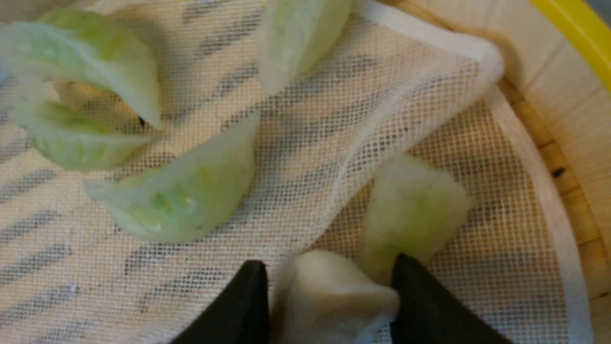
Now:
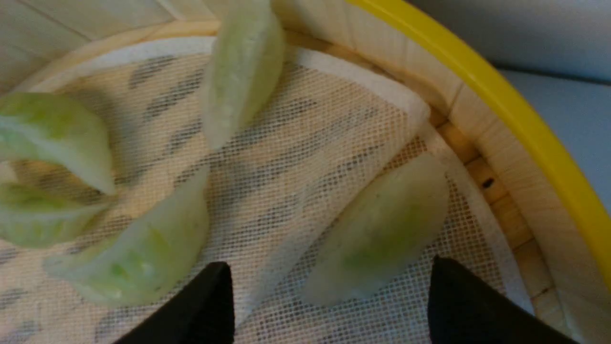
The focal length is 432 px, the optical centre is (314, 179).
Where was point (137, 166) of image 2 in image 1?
[184, 105]
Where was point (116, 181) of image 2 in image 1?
[162, 117]
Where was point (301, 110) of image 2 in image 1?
[365, 68]
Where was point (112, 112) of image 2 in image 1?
[165, 44]
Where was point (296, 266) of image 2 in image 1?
[337, 227]
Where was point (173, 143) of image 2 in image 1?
[223, 85]
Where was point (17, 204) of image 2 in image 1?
[61, 125]
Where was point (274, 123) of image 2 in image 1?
[333, 77]
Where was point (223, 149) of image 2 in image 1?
[276, 98]
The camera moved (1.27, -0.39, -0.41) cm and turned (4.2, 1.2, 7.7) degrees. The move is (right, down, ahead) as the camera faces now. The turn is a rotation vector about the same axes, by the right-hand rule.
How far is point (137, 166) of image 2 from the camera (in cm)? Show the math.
In image 1: (184, 105)
Lens distortion: small
With the camera's turn undone = (184, 105) rotated by (-4.2, -1.2, -7.7) degrees = (169, 155)
Shift in x = 169 - 137 = 32 px
Pixels from centre = 169 - 314 = -145 px
Depth = (focal length * move right - pixels from centre * move ahead) / shift = (432 * 1.27 - (-145) * (-0.41)) / 32 = (548.64 - 59.45) / 32 = 489.19 / 32 = 15.3 cm
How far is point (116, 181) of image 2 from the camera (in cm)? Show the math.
In image 1: (162, 117)
Lens distortion: small
With the camera's turn undone = (162, 117) rotated by (-4.2, -1.2, -7.7) degrees = (148, 170)
Shift in x = 148 - 116 = 32 px
Pixels from centre = 148 - 314 = -166 px
Depth = (focal length * move right - pixels from centre * move ahead) / shift = (432 * 1.27 - (-166) * (-0.41)) / 32 = (548.64 - 68.06) / 32 = 480.58 / 32 = 15.0 cm
